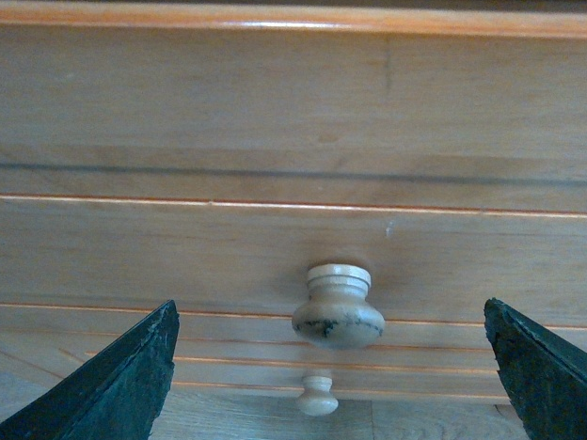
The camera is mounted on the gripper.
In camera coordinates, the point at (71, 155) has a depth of 7.2 cm.
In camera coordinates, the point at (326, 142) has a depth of 6.7 cm.
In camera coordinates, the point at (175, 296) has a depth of 12.0 cm.
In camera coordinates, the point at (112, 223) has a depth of 8.7 cm.
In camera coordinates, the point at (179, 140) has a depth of 6.8 cm.
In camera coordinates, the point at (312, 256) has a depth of 9.6 cm.
